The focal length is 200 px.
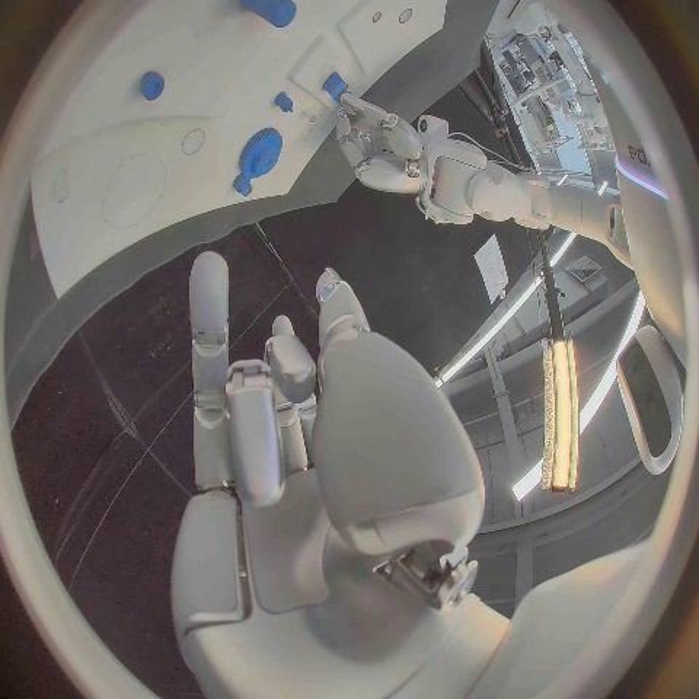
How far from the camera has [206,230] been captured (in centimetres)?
23.8

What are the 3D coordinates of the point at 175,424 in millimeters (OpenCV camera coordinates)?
(-577, 211, 514)

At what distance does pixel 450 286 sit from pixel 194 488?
1435 mm

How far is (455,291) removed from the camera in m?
1.051

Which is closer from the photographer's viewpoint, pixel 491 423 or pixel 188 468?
pixel 188 468

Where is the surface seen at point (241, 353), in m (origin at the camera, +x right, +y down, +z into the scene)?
(-0.411, 0.016, 0.736)

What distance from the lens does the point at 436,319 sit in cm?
111.6

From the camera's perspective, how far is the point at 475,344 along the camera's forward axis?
2116 millimetres

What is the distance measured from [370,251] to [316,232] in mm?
289

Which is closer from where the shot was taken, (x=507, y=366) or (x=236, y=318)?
(x=236, y=318)

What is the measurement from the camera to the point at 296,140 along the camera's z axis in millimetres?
232

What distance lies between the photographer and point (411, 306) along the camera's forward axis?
3.568ft

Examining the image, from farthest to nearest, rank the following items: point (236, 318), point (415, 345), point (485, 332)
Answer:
1. point (485, 332)
2. point (415, 345)
3. point (236, 318)

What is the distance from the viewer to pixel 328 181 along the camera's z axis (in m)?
0.496

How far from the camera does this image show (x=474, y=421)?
2376 millimetres

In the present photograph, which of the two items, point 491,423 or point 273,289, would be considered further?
point 491,423

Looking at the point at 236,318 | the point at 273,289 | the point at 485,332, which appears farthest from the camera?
the point at 485,332

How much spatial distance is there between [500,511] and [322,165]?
2.984 meters

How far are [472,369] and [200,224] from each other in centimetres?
316.1

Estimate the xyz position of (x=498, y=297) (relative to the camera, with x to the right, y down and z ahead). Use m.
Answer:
(1.051, -0.273, 1.064)

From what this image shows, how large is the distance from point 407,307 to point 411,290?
0.279 ft

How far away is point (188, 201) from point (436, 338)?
49.91 inches

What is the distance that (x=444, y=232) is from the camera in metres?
0.924
